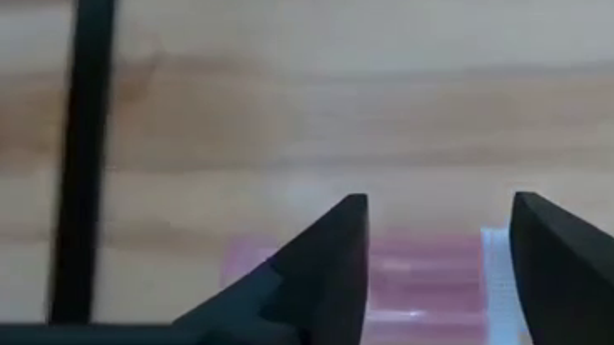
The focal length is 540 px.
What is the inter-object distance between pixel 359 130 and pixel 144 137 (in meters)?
0.058

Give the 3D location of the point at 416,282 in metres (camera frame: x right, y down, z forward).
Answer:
(0.027, 0.027, 0.132)

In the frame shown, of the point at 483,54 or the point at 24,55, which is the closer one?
the point at 483,54

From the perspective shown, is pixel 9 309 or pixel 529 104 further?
pixel 9 309

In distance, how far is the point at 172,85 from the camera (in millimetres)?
153

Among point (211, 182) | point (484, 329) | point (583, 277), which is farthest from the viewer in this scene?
point (211, 182)

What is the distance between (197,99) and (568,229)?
0.103 meters

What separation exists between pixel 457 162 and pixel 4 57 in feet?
0.432

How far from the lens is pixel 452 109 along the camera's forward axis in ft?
0.443

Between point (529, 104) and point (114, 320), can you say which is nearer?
point (529, 104)

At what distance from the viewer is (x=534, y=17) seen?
0.436ft

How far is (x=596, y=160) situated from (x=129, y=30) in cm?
13.1

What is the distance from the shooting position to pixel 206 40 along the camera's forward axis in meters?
0.153

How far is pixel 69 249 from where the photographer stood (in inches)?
6.03

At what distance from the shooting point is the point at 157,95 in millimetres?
154

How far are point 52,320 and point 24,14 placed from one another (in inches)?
3.42

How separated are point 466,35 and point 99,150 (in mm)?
103

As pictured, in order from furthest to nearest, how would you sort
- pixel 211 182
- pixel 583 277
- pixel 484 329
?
pixel 211 182 > pixel 484 329 > pixel 583 277

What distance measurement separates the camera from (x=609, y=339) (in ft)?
0.208

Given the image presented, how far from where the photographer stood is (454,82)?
136mm

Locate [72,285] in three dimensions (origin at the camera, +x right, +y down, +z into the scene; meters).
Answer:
(-0.059, 0.028, 0.152)

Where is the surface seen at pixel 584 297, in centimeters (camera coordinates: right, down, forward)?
(3.8, 1.7, 6.9)

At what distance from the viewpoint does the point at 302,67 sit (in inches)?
5.73
